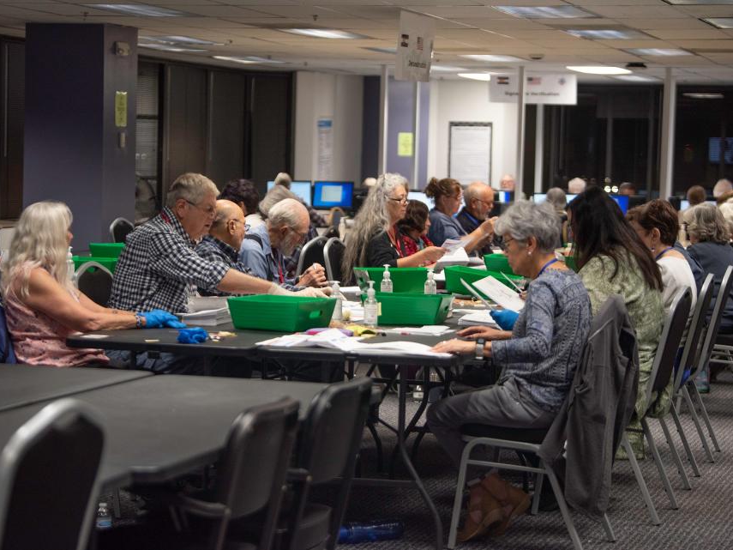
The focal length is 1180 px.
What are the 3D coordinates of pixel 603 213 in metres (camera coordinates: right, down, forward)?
(0.94, -0.24, 4.68)

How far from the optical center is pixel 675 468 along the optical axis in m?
5.70

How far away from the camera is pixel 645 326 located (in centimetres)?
486

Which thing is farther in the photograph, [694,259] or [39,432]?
[694,259]

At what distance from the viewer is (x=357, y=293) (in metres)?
5.82

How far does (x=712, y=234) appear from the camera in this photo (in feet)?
23.2

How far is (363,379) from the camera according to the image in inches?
106

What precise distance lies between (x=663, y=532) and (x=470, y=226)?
476cm

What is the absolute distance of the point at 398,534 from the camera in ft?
14.1

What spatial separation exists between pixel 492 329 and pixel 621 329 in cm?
50

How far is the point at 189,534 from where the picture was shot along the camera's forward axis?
2.64 meters

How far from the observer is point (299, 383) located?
3283mm

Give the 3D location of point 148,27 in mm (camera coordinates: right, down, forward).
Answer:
(-2216, -2522, 11962)

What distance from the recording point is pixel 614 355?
3.90m

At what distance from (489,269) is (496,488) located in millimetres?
2489

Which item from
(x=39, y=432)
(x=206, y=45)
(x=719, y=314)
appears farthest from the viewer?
(x=206, y=45)

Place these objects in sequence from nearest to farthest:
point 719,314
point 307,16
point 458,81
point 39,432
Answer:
point 39,432
point 719,314
point 307,16
point 458,81

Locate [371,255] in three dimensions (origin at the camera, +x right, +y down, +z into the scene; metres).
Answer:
(0.03, -0.11, 6.54)

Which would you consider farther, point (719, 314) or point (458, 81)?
point (458, 81)

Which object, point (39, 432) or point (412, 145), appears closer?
point (39, 432)

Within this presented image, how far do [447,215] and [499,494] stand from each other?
14.8 feet

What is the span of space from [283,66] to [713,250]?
1175 cm

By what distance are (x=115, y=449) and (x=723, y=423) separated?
519cm
